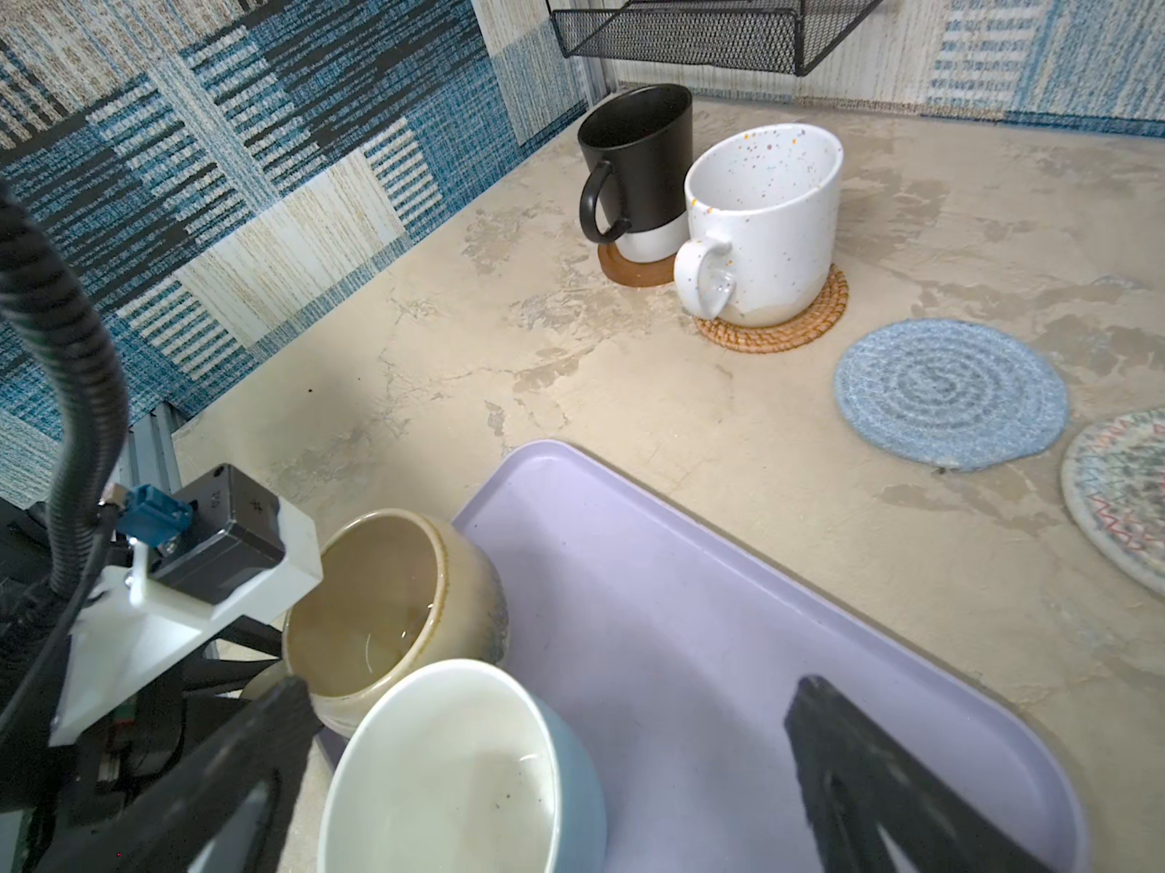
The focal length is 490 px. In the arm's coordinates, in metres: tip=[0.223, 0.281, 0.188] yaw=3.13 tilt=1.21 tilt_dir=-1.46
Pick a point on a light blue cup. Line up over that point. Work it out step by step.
Light blue cup: pixel (467, 764)
Going straight down, the gripper lands at: (666, 812)
Error right in the image ≈ -0.082 m
Error up in the image ≈ 0.016 m
Image right, in the arm's axes = (cos(yaw), sin(yaw)) = (cos(3.13), sin(3.13)) = (-1.000, 0.012)
Image up, in the arm's axes = (-sin(yaw), cos(yaw)) = (-0.012, -1.000)
Move = error right × image right + error up × image up = -0.082 × (-1.000, 0.012) + 0.016 × (-0.012, -1.000) = (0.082, -0.017) m
Goal = tip + move = (0.223, 0.281) + (0.082, -0.017) = (0.305, 0.264) m
Length of the move = √(0.082² + (-0.017)²) = 0.084 m
Already lined up (within 0.02 m)? 0.084 ≥ 0.02, so no
